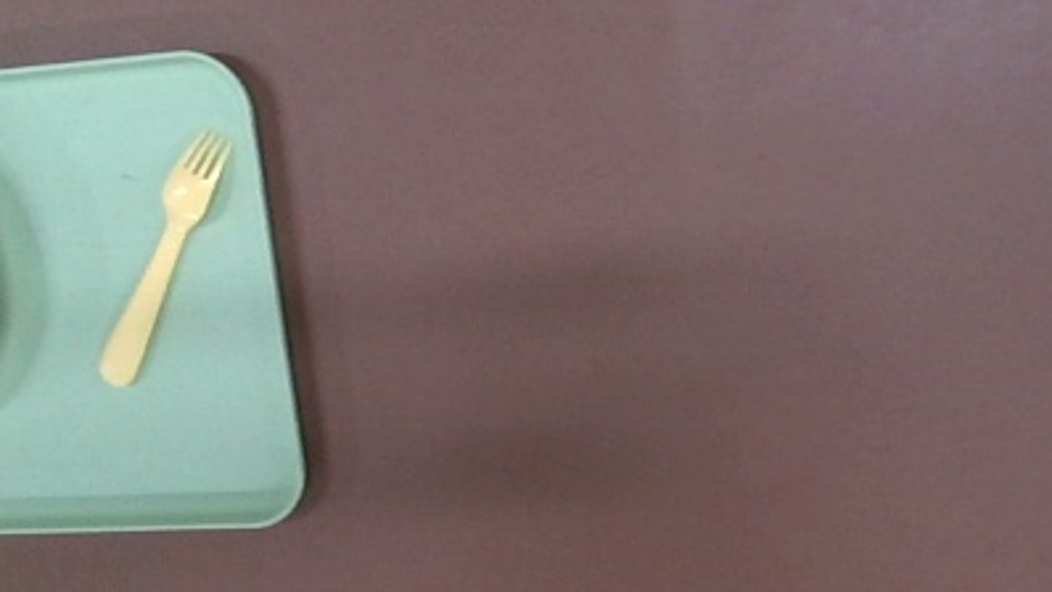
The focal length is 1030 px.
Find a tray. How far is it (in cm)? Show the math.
Pixel: (56, 151)
Endpoints: (22, 70), (35, 530)
Apparent size = sqrt((35 - 22)**2 + (530 - 70)**2) = 460 px
Real size ~ 27.1 cm
Distance = focal length * real size / apparent size = 1030 * 27.1 / 460 = 60.7 cm
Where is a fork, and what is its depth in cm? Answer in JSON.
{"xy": [196, 173], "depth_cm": 54.6}
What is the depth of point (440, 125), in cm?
52.7
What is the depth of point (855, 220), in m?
0.511
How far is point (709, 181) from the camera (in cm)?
51.6
